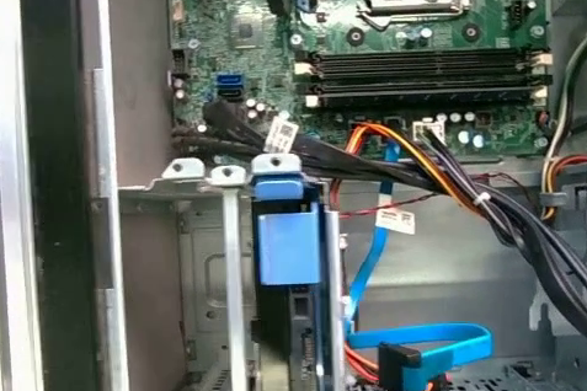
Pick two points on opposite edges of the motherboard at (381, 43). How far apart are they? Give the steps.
True size ~ 24.4 cm
Endpoints: (171, 43), (548, 43)
Size in the image = 548 - 171 = 377 px
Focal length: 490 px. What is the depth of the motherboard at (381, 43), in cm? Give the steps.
Depth = focal length * true size / size in the image = 490 * 24.4 / 377 = 31.7 cm
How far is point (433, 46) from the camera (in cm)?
31.4
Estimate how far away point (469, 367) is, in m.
0.341
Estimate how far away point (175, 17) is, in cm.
30.8
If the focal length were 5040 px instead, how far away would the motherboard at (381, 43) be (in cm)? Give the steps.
Depth = focal length * true size / size in the image = 5040 * 24.4 / 377 = 326.2 cm
